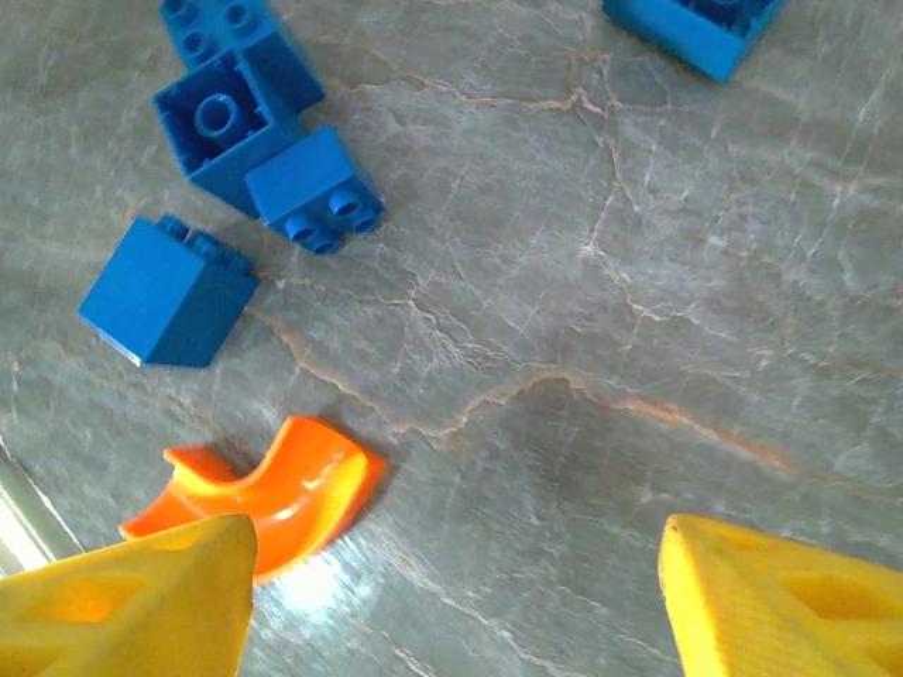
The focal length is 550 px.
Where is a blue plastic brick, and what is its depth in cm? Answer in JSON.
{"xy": [171, 292], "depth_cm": 17.2}
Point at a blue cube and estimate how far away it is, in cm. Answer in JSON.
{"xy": [227, 123], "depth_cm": 17.3}
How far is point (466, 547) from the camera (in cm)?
17.6
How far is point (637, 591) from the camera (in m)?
0.17
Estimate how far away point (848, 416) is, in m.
0.16
